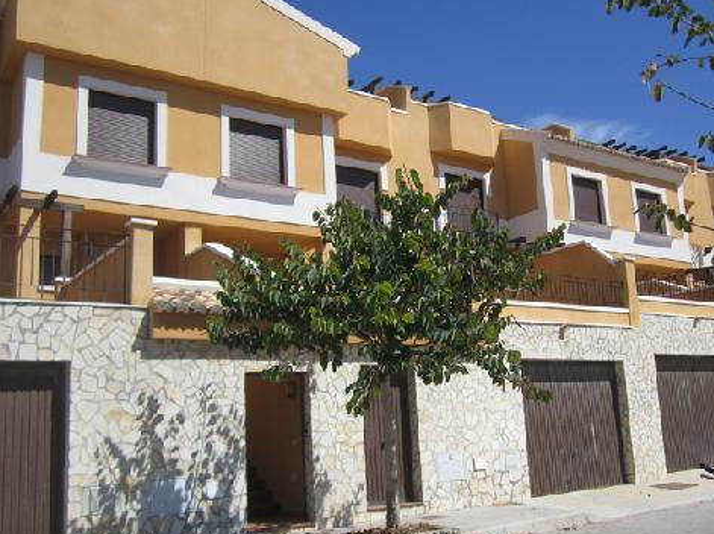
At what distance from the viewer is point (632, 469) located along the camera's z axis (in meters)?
15.0

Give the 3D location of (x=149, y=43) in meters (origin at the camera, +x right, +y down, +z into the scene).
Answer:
(-3.71, -4.01, 14.19)

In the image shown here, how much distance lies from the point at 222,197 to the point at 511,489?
7.43 meters

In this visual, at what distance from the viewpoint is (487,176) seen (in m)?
20.5

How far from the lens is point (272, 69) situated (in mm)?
15507

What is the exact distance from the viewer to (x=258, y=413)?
13155mm

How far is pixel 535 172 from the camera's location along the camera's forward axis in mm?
20140

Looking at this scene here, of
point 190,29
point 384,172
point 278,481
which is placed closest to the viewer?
point 278,481

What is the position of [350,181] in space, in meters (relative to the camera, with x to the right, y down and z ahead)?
(-0.14, -1.98, 18.08)

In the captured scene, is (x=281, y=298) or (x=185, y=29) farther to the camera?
(x=185, y=29)

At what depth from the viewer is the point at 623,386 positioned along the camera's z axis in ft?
50.1

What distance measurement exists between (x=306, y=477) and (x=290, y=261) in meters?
3.75

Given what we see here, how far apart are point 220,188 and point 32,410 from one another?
626 centimetres

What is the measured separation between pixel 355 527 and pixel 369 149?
9.39 metres

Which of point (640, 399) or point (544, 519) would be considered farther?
point (640, 399)

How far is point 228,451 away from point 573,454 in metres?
7.00

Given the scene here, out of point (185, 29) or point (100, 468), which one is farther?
point (185, 29)

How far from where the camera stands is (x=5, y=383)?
31.0ft

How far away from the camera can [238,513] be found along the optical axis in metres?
10.5

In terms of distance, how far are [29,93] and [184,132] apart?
270 cm

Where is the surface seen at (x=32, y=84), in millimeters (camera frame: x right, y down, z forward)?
(-5345, -3011, 13127)

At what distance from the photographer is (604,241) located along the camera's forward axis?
2077 centimetres

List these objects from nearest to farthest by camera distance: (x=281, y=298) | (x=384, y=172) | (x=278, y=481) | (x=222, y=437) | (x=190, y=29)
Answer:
(x=281, y=298) → (x=222, y=437) → (x=278, y=481) → (x=190, y=29) → (x=384, y=172)
